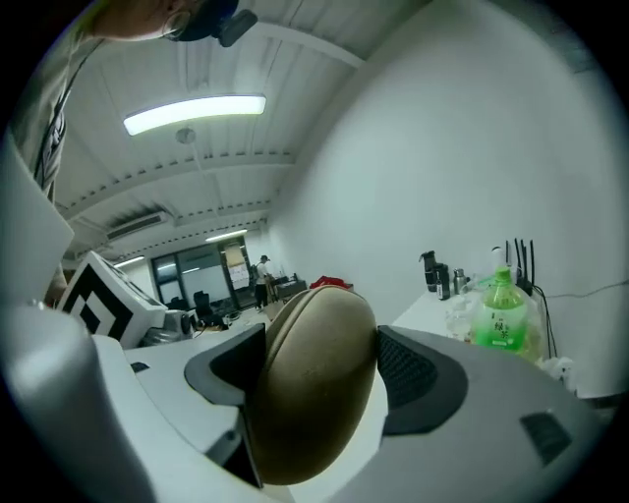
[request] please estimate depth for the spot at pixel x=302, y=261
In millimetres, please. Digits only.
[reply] 2901
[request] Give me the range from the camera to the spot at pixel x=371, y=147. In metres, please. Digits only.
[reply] 1.050
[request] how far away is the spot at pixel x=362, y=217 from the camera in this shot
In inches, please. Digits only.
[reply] 54.2
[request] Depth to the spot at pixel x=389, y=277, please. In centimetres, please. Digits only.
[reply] 126.5
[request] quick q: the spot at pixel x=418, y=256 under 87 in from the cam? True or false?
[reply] True.
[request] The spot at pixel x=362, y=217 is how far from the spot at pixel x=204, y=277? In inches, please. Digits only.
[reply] 200.4
